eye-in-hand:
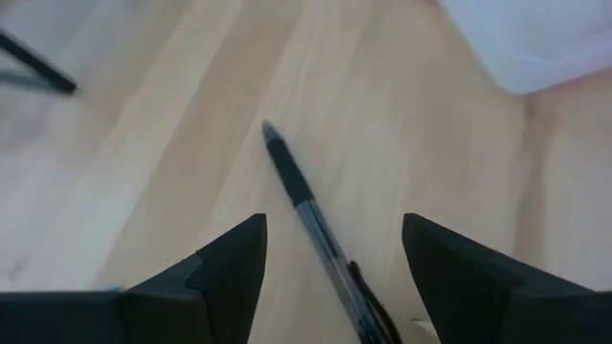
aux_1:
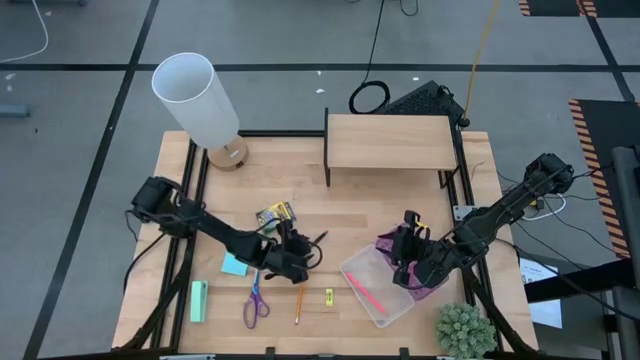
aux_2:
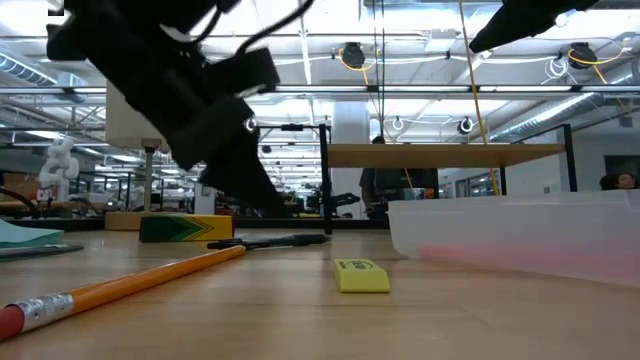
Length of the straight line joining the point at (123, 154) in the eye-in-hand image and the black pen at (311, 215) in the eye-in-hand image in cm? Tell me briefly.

Approximately 12.4 cm.

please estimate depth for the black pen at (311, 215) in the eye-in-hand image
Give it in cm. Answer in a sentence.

It's about 14.5 cm away.

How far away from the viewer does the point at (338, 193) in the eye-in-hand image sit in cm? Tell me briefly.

About 15.1 cm from the camera.

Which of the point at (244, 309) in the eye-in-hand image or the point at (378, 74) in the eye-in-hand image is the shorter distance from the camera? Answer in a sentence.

I'd say the point at (244, 309) in the eye-in-hand image.

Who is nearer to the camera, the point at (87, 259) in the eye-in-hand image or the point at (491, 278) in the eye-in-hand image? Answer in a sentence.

The point at (491, 278) in the eye-in-hand image is the nearer one.

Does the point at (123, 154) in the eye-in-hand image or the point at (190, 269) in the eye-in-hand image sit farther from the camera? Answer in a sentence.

The point at (123, 154) in the eye-in-hand image is farther.

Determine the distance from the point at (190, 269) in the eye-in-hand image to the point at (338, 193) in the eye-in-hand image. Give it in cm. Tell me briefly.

About 9.5 cm, straight-line.

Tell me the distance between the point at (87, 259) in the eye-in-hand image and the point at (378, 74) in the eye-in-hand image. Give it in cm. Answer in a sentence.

The distance is about 18.7 cm.

